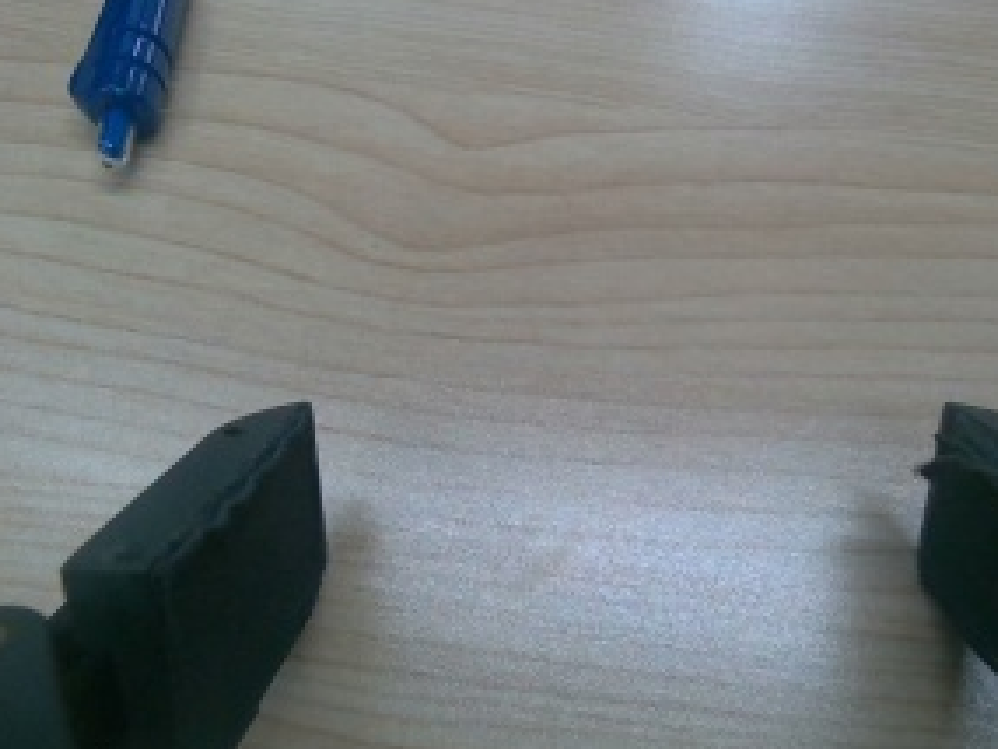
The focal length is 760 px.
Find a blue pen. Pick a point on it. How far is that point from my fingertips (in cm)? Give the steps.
Where the fingertips would meet: pixel (615, 460), depth ≈ 11.2 cm
Blue pen: pixel (120, 78), depth ≈ 13.5 cm
Ahead = object depth - fingertip depth = 13.5 - 11.2 = 2.3 cm
Right of the fingertips ≈ -8.6 cm
Down from the fingertips ≈ -6.6 cm
Straight-line distance = √(ahead² + right² + down²) = √(2.3² + (-8.6)² + (-6.6)²) = 11.1 cm
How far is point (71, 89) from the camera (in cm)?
13.6
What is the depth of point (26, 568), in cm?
10.2
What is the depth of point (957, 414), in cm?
8.4
